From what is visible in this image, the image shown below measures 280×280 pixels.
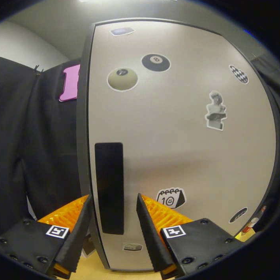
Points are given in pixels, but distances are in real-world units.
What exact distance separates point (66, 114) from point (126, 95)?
51.3 centimetres

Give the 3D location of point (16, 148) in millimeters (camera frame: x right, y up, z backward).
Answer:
(-623, -44, -435)

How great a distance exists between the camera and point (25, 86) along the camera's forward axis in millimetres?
464

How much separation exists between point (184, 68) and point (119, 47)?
0.406 feet

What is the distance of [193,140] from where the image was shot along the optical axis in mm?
166

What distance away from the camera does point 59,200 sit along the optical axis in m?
0.490

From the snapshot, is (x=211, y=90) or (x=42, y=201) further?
(x=42, y=201)

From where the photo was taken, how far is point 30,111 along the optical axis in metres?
0.503

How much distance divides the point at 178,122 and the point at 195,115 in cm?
3.0

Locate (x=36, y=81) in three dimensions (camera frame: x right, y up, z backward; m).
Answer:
(-0.615, 0.434, -0.528)

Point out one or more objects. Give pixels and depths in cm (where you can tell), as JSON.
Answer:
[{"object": "shoe cabinet door", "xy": [177, 128], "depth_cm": 16.7}, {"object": "black handle", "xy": [109, 187]}, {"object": "floor", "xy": [98, 270]}]

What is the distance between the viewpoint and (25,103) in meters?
0.482

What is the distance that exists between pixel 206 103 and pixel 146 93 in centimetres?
10.2

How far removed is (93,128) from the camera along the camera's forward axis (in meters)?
0.169

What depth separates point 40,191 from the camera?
0.477m

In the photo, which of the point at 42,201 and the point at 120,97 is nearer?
the point at 120,97

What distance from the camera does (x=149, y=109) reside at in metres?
0.169
